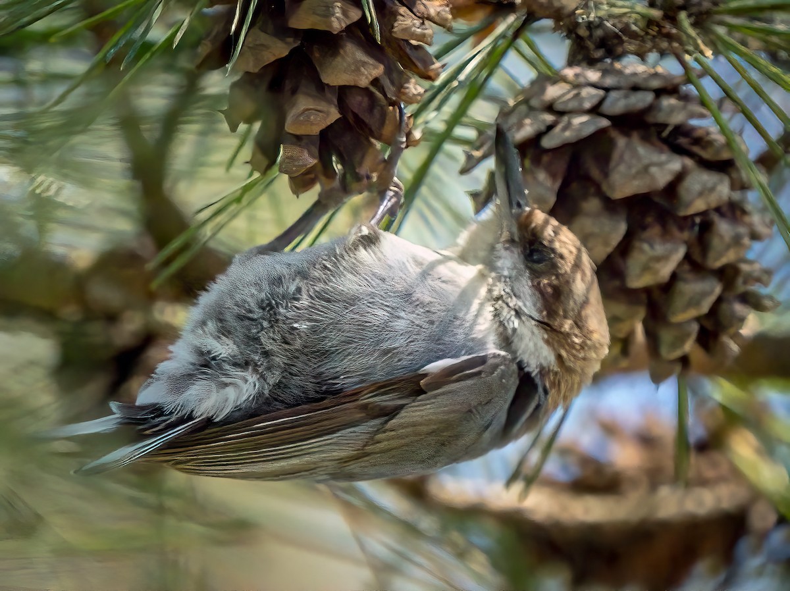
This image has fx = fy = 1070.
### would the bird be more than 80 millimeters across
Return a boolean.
false

